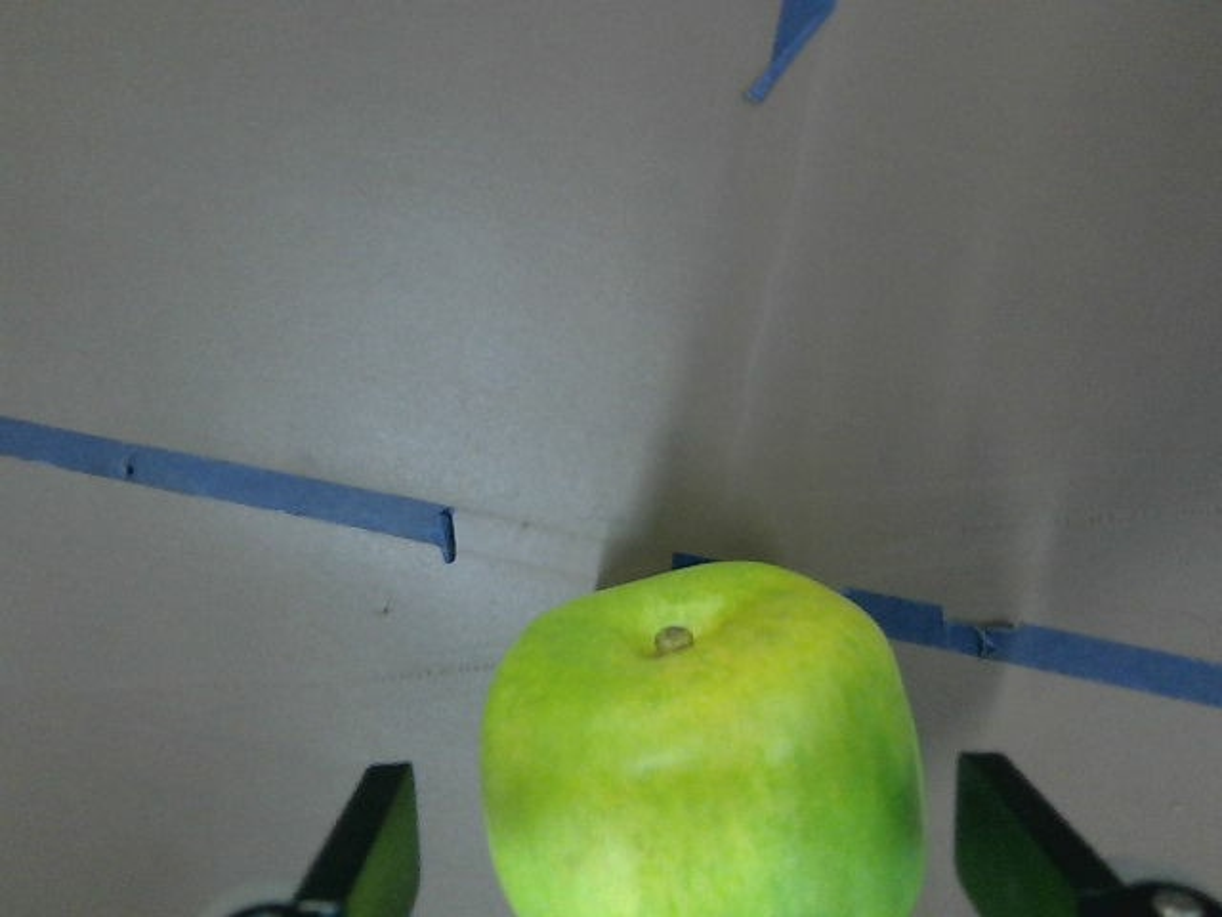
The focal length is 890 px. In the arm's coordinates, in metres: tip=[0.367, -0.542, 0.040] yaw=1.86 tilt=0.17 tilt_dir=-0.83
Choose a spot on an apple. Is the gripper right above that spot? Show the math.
Apple: at (703, 744)
Spot straight below the gripper: (680, 778)
Gap right in the image: about 0.006 m
Gap up in the image: about 0.019 m
Image right, in the arm's axes = (cos(yaw), sin(yaw)) = (cos(1.86), sin(1.86)) = (-0.285, 0.958)
Image up, in the arm's axes = (-sin(yaw), cos(yaw)) = (-0.958, -0.285)
Move = gap right * image right + gap up * image up = 0.006 * (-0.285, 0.958) + 0.019 * (-0.958, -0.285) = (-0.020, 0.000) m
New position = tip + move = (0.367, -0.542) + (-0.020, 0.000) = (0.347, -0.542) m
Distance to move = sqrt((-0.020)^2 + 0.000^2) = 0.02000 m
Lined up (within 0.02 m)? 0.02000 >= 0.02, so no
